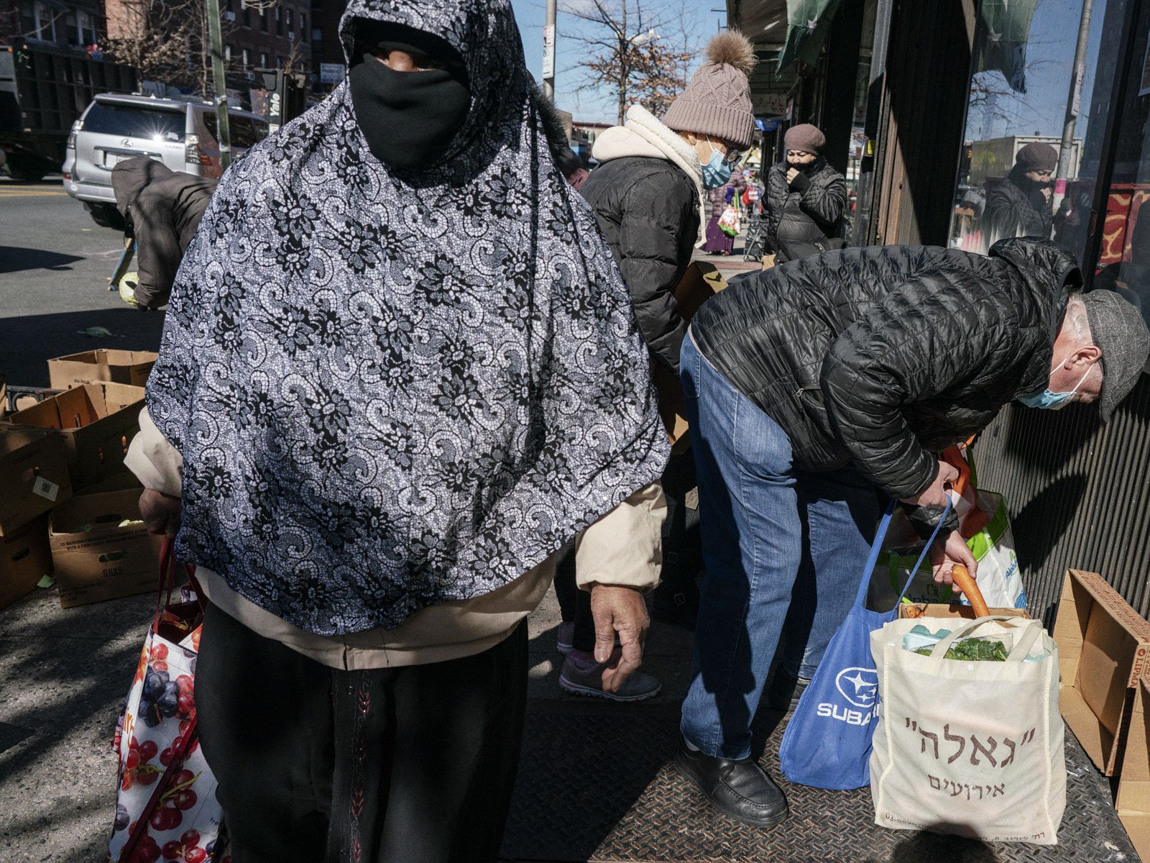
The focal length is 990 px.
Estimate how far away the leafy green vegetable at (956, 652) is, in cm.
241.8
